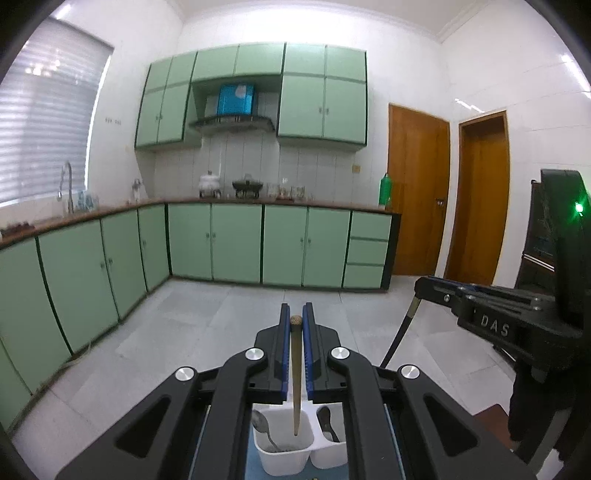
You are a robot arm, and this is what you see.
Say the depth of the surface at (235, 84).

about 1.73 m

I want to know how far the surface at (347, 86) is from the camera.

about 1.60 m

what depth is the surface at (381, 284) at

about 2.00 m

I'd like the distance from the camera to the surface at (248, 119).

about 1.70 m

Give the depth of the surface at (373, 115) relative to the camera.

about 2.06 m

Estimate how far from the lens the surface at (463, 166) is.

about 2.03 m

Give me the range from the camera to the surface at (272, 165).

about 2.24 m

